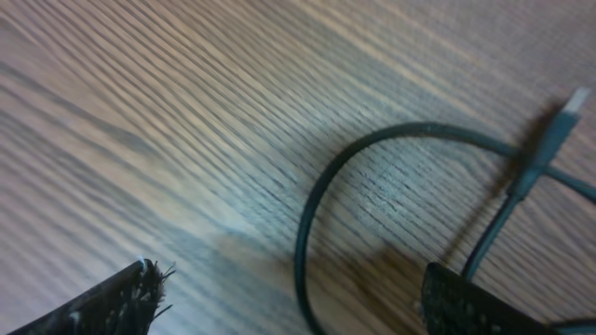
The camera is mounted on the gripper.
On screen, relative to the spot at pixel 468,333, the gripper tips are higher.
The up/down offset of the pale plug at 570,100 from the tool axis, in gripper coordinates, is 0.042 meters up.
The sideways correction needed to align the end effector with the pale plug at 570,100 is 0.121 meters right.
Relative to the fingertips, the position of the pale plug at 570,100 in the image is higher.
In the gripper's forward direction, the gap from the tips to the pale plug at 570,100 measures 0.061 meters.
